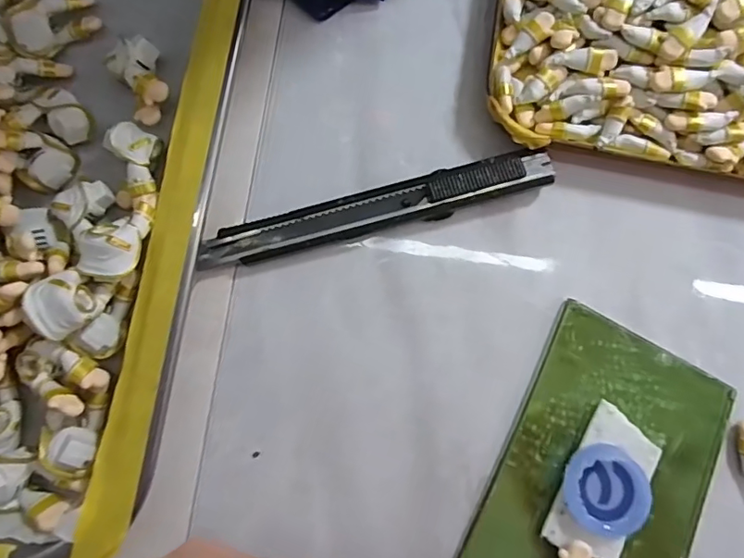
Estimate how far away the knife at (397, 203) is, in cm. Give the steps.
Edges: (198, 259), (552, 165)
Actual span across the view ≈ 13.5 cm
Span in pixels = sqrt((552 - 198)^2 + (259 - 165)^2) = 366 px
Focal length ≈ 530 px
Depth = focal length * actual span / span in pixels = 530 * 13.5 / 366 = 19.5 cm
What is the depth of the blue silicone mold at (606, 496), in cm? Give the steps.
Edges: (608, 443), (608, 538)
Actual span across the view ≈ 3.1 cm
Span in pixels = 538 - 443 = 95 px
Depth = focal length * actual span / span in pixels = 530 * 3.1 / 95 = 17.3 cm
